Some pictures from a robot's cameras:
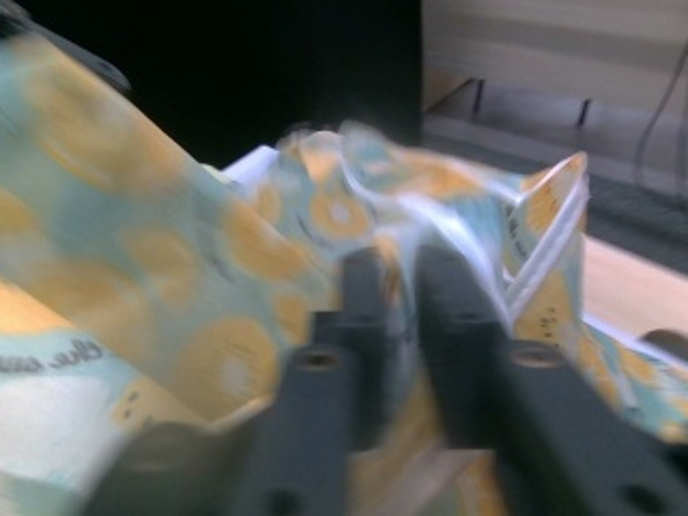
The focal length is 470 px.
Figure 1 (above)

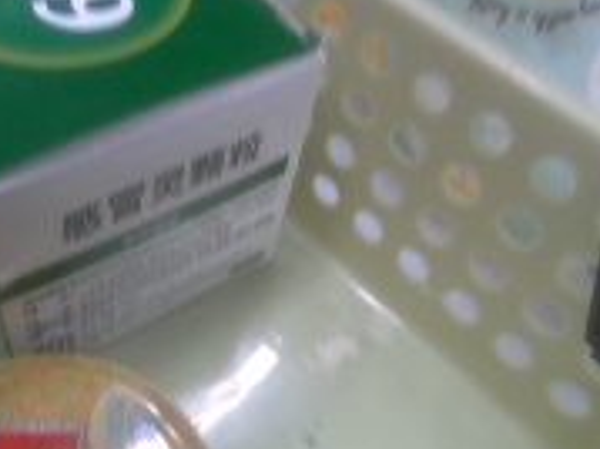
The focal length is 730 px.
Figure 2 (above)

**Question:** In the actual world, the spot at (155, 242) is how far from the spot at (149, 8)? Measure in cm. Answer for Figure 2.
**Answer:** about 5 centimetres

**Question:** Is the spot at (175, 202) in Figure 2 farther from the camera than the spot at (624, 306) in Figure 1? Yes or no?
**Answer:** no

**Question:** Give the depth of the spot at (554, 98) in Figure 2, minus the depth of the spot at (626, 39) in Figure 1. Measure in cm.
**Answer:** -105 centimetres

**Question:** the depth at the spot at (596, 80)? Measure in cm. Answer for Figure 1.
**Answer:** about 131 centimetres

